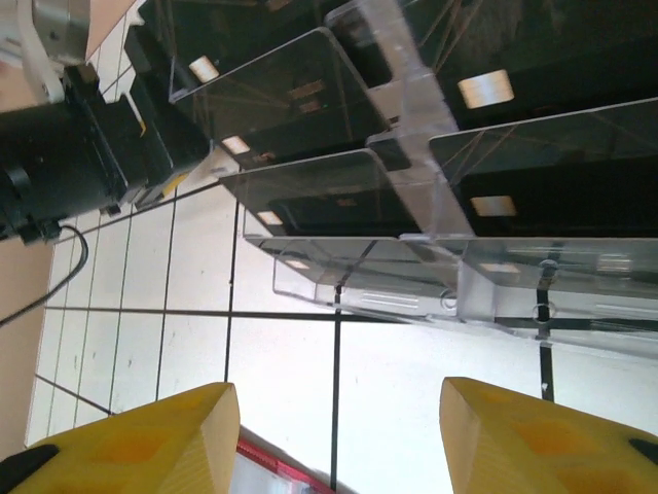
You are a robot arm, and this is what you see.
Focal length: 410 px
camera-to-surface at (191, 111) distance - 6.3 in.
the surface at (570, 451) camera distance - 2.4 in.
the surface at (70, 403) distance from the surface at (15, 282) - 11.0 in.
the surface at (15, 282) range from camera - 25.2 in.
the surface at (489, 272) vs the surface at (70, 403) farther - The surface at (70, 403).
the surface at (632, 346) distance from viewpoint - 5.0 in.
